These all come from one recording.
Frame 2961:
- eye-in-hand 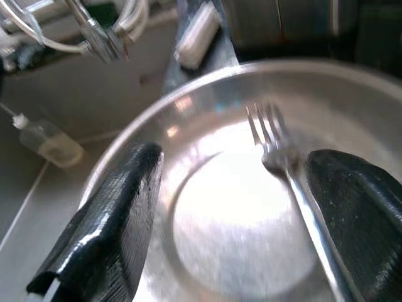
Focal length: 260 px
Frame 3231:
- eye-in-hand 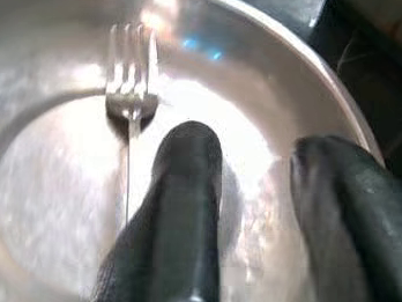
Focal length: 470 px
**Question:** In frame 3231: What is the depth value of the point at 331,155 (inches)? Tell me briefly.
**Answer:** Approximately 3.4 inches.

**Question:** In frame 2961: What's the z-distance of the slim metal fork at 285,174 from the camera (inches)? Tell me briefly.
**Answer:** The depth is 6.0 inches.

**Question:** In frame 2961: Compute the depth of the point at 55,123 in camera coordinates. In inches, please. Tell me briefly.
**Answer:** 25.7 inches, roughly.

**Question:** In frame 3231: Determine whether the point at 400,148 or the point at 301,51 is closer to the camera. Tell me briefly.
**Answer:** It looks like the point at 301,51 is nearer.

